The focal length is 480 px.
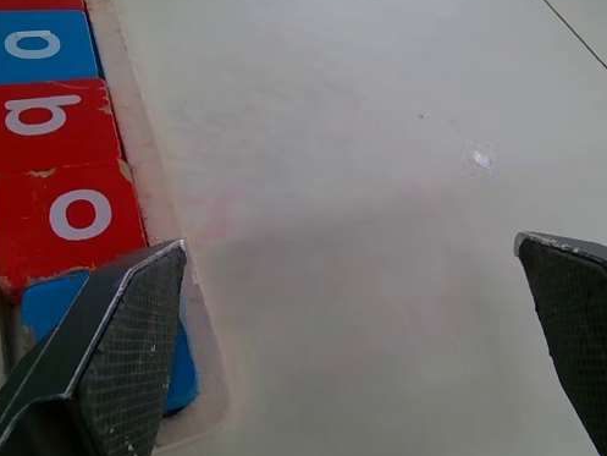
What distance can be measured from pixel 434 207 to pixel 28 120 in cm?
11.7

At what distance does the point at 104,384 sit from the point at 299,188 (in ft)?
0.303

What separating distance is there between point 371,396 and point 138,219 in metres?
0.069

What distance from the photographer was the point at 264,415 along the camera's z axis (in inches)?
4.15

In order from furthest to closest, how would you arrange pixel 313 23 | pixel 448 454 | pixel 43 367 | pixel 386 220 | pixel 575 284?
pixel 313 23 > pixel 386 220 > pixel 448 454 > pixel 575 284 > pixel 43 367

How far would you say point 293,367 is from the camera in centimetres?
11.3

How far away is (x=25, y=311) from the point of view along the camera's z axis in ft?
0.316

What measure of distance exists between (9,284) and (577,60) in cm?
23.1

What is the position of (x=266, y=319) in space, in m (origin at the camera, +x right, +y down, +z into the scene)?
(-0.009, 0.023, 0.119)

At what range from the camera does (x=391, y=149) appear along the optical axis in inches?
6.40

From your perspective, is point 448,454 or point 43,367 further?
point 448,454

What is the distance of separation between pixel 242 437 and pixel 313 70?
0.419ft

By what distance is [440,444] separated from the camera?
107 millimetres

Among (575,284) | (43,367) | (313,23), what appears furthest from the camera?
(313,23)

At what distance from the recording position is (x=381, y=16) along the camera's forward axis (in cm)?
20.3

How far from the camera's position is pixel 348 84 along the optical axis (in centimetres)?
17.6

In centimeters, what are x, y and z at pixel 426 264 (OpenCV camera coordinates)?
(3.5, 1.0, 13.7)

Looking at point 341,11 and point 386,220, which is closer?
point 386,220

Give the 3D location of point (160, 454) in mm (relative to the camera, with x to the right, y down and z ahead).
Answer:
(-29, 45, 94)

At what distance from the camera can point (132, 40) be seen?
16.2cm

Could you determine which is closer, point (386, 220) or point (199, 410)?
point (199, 410)

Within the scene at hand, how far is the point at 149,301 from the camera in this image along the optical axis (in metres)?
0.078

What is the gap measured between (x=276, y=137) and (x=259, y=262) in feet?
0.153
